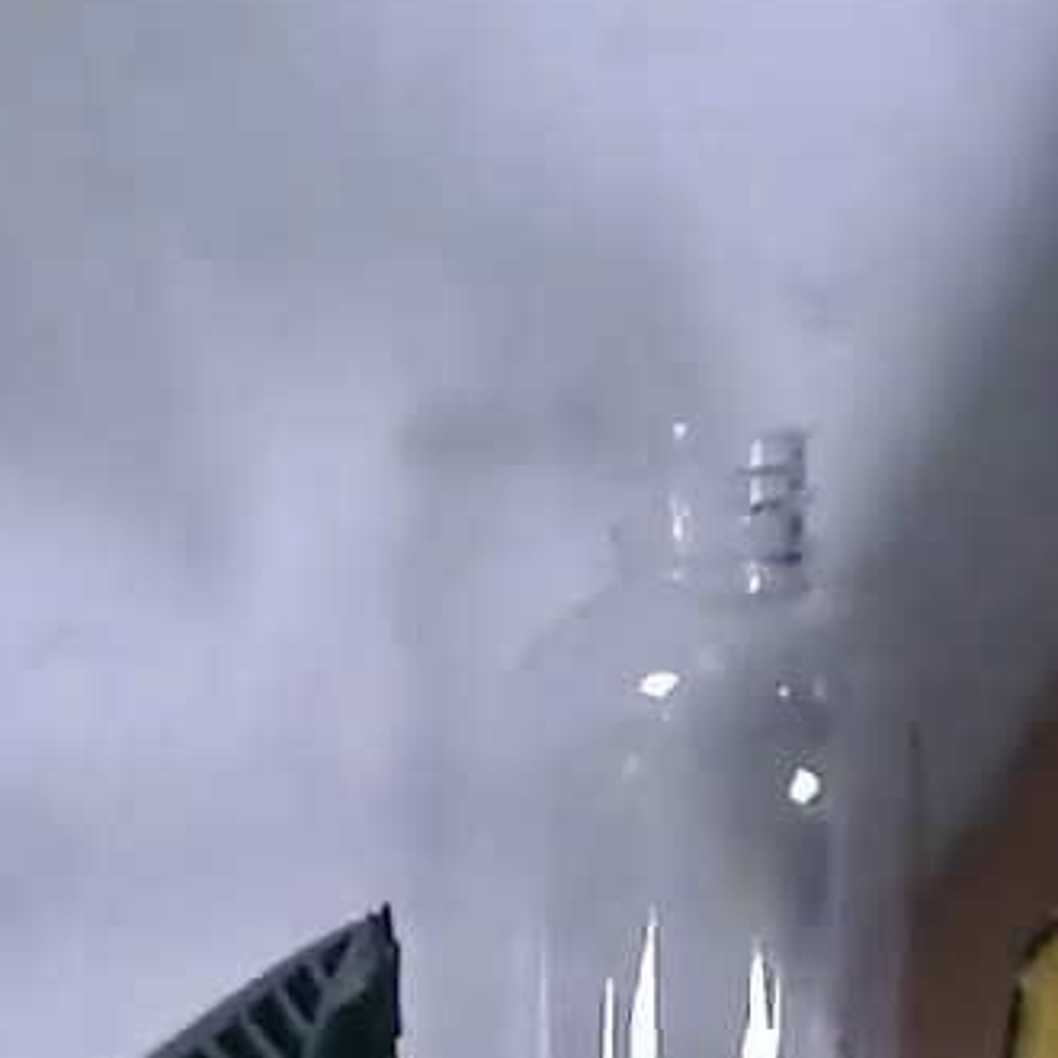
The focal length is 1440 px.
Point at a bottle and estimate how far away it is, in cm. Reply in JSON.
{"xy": [710, 799], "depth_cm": 17.6}
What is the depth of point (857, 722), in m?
0.175
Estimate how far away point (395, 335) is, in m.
0.158
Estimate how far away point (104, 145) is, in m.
0.150
